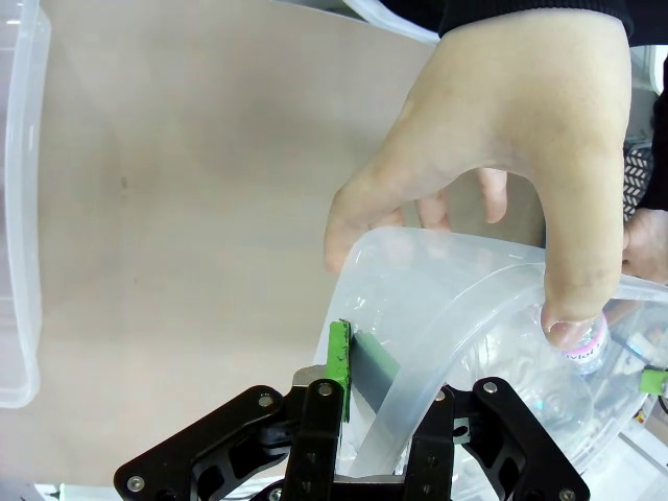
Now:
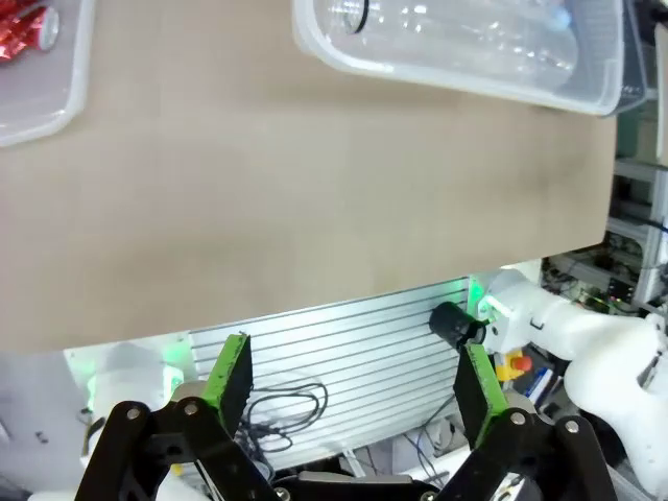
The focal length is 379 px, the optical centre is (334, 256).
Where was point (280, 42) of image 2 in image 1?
[266, 272]
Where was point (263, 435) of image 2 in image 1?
out of view
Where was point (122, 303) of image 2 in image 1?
[93, 467]
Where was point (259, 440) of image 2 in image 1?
out of view
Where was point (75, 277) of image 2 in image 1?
[48, 445]
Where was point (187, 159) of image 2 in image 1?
[155, 380]
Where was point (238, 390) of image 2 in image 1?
on the gripper
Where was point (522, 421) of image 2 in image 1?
on the gripper
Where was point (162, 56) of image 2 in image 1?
[124, 278]
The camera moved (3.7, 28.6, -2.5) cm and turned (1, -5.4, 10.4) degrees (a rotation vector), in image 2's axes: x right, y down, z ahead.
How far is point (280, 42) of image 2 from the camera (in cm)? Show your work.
Match in image 1: (266, 272)
Lens distortion: too large to triangulate
Depth ≈ 39.9 cm
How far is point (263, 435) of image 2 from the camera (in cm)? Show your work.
Match in image 1: out of view, so can't triangulate
Depth ≈ 73.0 cm
